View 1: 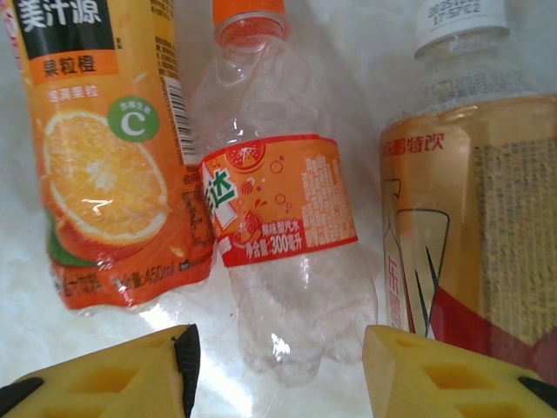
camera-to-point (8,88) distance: 6.5 inches
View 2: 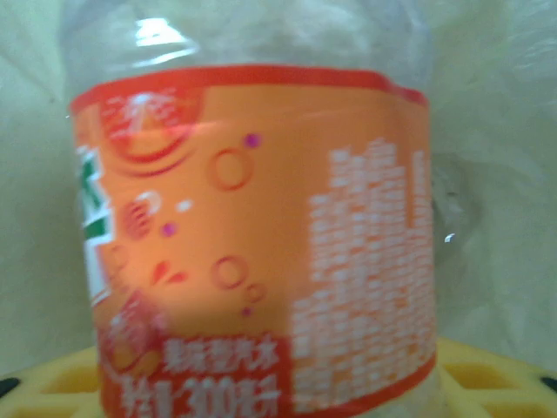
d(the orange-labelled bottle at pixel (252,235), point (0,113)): 7.0 inches
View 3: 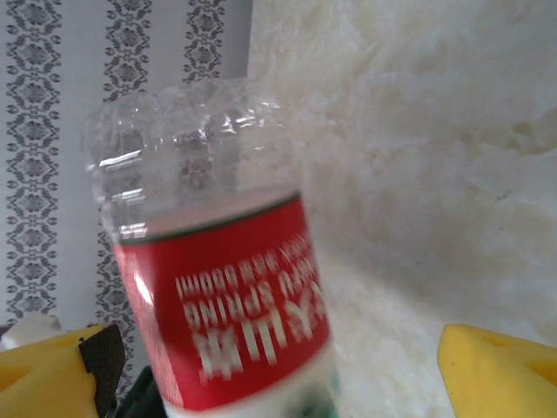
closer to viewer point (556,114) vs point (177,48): Point (556,114)
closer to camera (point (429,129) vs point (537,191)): Point (537,191)
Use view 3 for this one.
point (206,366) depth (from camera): 4.0 inches
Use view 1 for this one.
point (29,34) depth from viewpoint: 4.2 inches
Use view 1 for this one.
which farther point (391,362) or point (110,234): Point (110,234)
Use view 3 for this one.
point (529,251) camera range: 8.0 inches
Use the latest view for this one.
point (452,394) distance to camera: 3.5 inches
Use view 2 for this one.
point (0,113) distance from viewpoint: 6.4 inches
